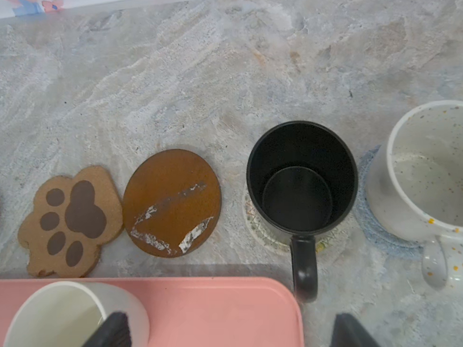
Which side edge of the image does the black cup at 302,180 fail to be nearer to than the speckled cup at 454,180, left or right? right
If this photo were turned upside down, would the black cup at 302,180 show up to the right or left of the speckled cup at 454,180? right
